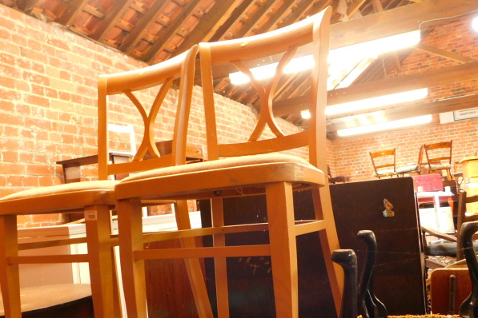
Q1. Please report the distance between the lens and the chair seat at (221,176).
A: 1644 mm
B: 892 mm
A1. B: 892 mm

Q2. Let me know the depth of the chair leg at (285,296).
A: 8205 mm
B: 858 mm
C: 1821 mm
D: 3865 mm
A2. B: 858 mm

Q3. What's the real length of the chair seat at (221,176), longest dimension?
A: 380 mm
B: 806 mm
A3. A: 380 mm

